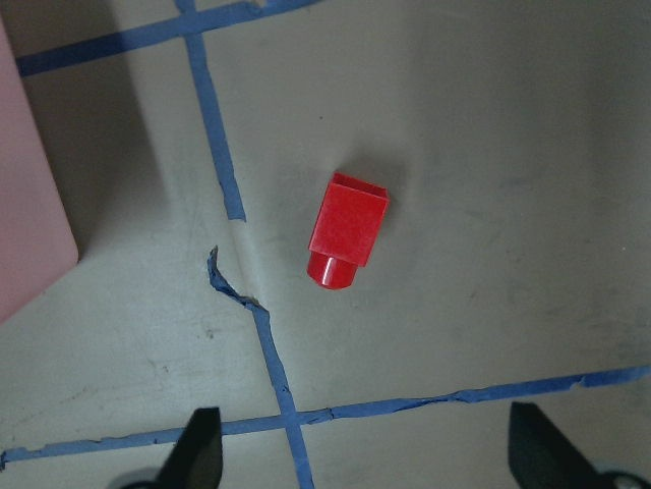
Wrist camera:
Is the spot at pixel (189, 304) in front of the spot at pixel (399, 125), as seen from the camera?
nope
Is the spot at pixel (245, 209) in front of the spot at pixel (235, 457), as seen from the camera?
yep
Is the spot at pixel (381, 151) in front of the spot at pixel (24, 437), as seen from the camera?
yep
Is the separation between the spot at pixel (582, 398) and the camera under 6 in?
nope
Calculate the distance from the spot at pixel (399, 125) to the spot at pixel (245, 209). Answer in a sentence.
The Euclidean distance from the spot at pixel (399, 125) to the spot at pixel (245, 209) measures 3.8 in.
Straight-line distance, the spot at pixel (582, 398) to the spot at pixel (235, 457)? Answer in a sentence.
The 3D distance between the spot at pixel (582, 398) and the spot at pixel (235, 457) comes to 8.8 in.
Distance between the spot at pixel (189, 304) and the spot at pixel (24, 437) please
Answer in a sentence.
Taking depth into account, the spot at pixel (189, 304) and the spot at pixel (24, 437) are 6.4 in apart.
